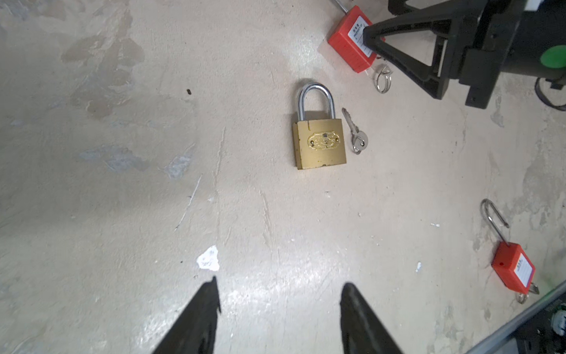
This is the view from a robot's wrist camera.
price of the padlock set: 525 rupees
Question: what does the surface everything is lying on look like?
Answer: it's a greyish surface with scuffs, scratches and worn patches.

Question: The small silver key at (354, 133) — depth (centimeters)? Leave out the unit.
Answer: 26.5

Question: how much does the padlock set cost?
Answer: 525 rupees

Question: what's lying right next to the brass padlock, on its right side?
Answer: a small silver key is lying right beside it.

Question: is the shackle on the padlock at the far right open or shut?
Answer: it's open, with the shackle swung out of the body.

